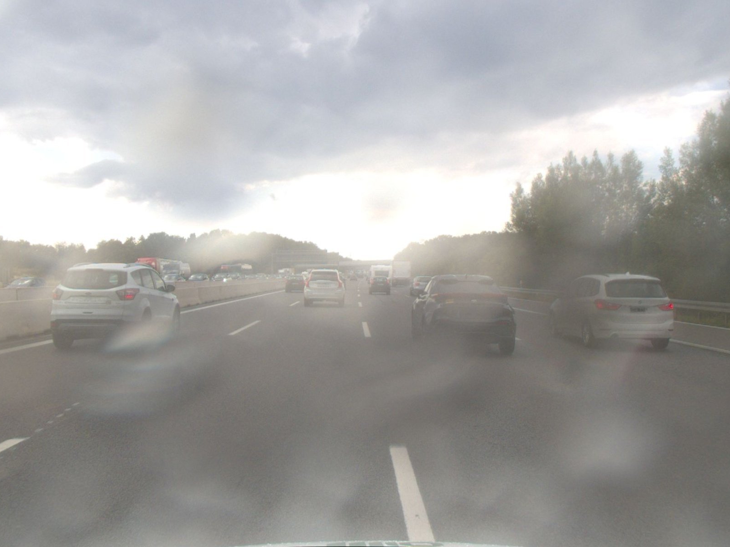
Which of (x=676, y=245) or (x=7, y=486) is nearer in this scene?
(x=7, y=486)

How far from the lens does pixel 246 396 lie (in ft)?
30.7

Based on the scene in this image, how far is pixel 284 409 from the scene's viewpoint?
852 centimetres

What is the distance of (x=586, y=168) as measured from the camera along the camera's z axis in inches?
2209

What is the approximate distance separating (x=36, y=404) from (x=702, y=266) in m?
30.8

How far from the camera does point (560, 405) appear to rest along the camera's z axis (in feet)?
29.6

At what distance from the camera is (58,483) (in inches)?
211

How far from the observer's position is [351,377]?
37.1 feet

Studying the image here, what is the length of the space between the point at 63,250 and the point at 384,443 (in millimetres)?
8212

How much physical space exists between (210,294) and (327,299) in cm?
961

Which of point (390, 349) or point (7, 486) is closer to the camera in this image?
point (7, 486)

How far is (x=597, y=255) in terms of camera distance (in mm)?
52228

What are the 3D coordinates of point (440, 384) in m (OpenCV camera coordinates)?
(1.07, 1.52, 10.58)

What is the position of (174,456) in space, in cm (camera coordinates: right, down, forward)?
(-162, 149, 625)

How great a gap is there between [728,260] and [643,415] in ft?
82.4

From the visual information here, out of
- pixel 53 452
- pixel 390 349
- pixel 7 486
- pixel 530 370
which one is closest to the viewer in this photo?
pixel 7 486

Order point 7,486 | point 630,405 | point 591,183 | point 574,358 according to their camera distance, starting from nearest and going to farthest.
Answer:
point 7,486, point 630,405, point 574,358, point 591,183

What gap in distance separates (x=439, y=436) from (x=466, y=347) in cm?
637

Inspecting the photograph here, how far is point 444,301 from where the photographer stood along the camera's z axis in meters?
13.2

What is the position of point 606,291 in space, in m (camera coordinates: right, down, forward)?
(4.99, 0.35, 15.38)

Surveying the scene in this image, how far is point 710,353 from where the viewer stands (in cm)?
1526

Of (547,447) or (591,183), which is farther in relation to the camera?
(591,183)

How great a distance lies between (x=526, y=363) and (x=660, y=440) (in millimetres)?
6199
